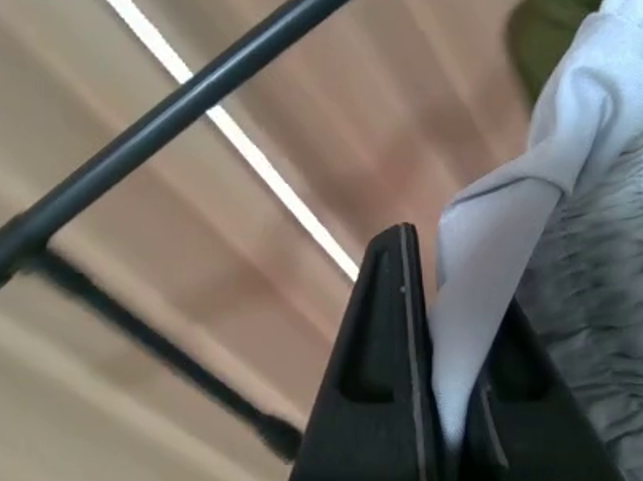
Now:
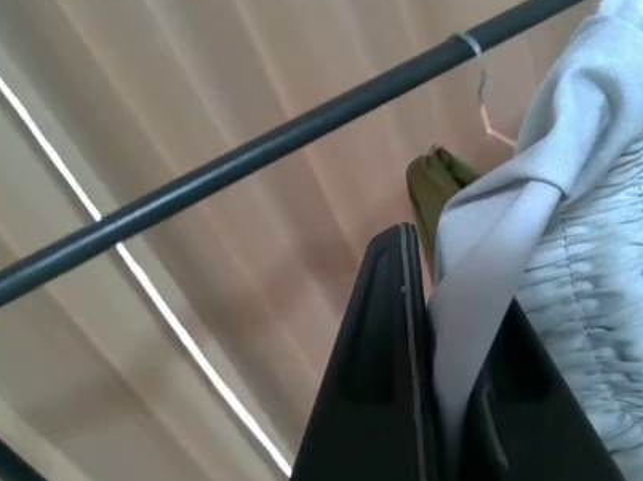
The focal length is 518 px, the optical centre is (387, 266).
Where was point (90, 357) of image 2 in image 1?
[222, 246]
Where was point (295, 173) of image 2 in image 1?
[401, 26]
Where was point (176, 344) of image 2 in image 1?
[299, 229]
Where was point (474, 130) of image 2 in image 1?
out of view
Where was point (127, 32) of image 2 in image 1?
out of view
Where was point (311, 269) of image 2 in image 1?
[428, 137]
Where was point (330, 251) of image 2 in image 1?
[447, 117]
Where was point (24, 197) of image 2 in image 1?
[133, 87]
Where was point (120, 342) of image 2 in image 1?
[247, 230]
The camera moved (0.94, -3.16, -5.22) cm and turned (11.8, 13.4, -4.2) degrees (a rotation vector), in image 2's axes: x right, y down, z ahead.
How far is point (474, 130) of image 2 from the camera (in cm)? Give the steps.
Same point in image 1: out of view, so can't triangulate
Depth ≈ 74.7 cm
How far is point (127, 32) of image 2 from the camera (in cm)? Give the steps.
Same point in image 1: out of view, so can't triangulate
Depth ≈ 53.1 cm
